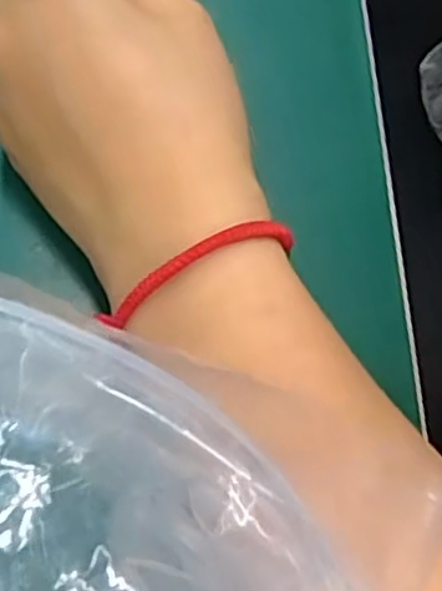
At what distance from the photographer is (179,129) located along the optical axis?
0.718 feet

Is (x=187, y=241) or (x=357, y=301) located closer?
(x=187, y=241)

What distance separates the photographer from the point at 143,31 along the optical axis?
22.7 centimetres

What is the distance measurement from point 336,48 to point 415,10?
0.683 feet

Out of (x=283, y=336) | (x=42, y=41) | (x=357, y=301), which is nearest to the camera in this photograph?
(x=283, y=336)

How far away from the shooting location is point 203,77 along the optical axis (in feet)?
0.74

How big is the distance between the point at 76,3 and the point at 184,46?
1.33 inches

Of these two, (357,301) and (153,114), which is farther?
(357,301)

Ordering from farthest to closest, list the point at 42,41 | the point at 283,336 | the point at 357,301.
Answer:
1. the point at 357,301
2. the point at 42,41
3. the point at 283,336

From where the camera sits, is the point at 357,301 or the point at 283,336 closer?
the point at 283,336

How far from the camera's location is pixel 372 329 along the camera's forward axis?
278 millimetres

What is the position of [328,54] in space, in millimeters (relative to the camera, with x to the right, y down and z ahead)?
(42, -95, 318)

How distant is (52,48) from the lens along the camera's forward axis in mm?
221

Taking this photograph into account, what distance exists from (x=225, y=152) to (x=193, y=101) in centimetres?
1.8

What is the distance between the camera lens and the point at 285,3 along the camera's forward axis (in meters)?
0.32

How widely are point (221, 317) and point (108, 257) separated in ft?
0.13

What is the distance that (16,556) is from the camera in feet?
0.75

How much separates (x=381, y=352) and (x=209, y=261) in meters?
0.09

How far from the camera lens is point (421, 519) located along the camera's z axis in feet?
0.63

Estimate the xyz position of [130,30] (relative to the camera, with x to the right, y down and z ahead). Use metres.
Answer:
(-0.027, -0.077, 0.225)

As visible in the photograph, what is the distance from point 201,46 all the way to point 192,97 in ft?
0.06

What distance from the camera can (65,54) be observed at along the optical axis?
221mm

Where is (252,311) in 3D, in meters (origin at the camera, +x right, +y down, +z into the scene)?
(0.008, 0.004, 0.202)
